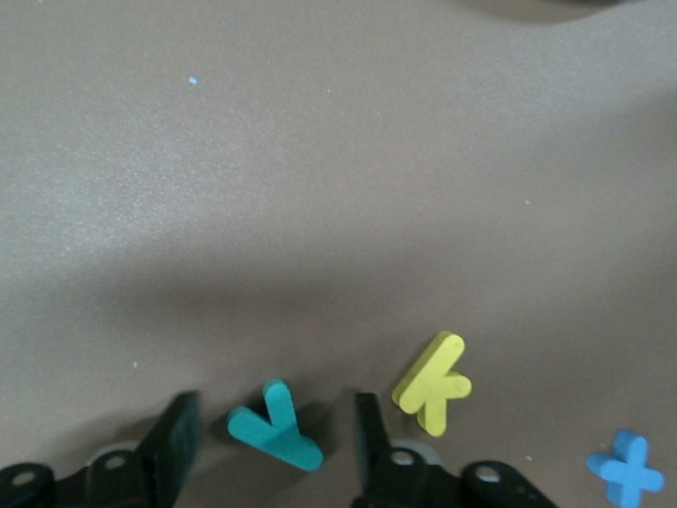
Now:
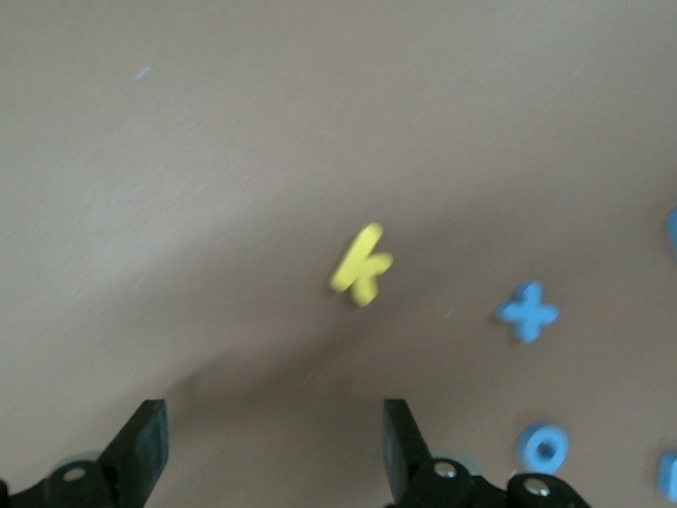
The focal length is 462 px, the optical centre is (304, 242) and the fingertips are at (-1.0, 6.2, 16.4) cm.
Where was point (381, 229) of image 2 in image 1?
[463, 346]
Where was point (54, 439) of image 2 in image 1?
out of view
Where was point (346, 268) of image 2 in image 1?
[415, 384]
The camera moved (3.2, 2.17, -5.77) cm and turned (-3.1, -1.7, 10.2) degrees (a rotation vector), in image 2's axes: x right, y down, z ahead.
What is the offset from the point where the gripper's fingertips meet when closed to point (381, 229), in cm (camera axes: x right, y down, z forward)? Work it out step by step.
Match in image 1: (463, 346)
Lens distortion: small
Without the rotation = (463, 346) rotated by (3.1, 1.7, -10.2) degrees = (491, 290)
Shift in x = 491 − 381 = 110 px
Pixels from centre = 491 − 304 = 187 px
Depth = (focal length × move right − pixels from centre × move ahead) / shift = (462 × 3.2 − 187 × (-5.77)) / 110 = (1478.4 − (-1078.99)) / 110 = 2557.39 / 110 = 23.2 cm
Right of the camera = (x − centre x) × depth / focal length = (381 − 304) × 23.2 / 462 = 3.9 cm
Down from the camera = (y − centre y) × depth / focal length = (229 − 242) × 23.2 / 462 = -0.7 cm
Offset = (right, down, depth) − fingertips = (3.9, -0.7, 23.2) − (-1.0, 6.2, 16.4) = (4.9, -6.9, 6.8) cm
Would closing now pinch that exact spot? no
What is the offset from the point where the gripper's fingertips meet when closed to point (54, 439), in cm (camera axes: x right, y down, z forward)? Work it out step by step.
Match in image 1: out of view, so can't triangulate
Depth by eye ≈ 20.6 cm
Right of the camera ≈ -11.3 cm
Down from the camera ≈ 8.9 cm
Offset = (right, down, depth) − fingertips = (-11.3, 8.9, 20.6) − (-1.0, 6.2, 16.4) = (-10.3, 2.7, 4.2) cm
Would closing now pinch that exact spot? no
